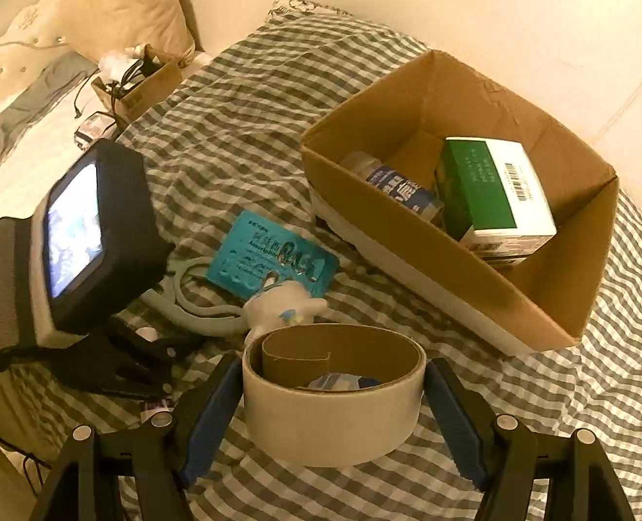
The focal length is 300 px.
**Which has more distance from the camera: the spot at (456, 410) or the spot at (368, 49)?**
The spot at (368, 49).

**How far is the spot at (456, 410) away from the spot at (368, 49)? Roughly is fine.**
Approx. 41cm.

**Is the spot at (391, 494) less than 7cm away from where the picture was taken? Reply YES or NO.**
NO.

